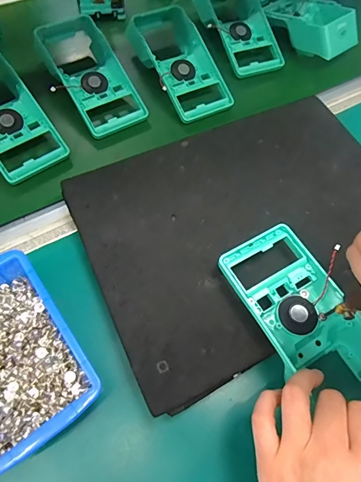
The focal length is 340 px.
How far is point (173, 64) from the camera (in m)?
0.446
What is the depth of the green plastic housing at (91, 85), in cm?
45.6
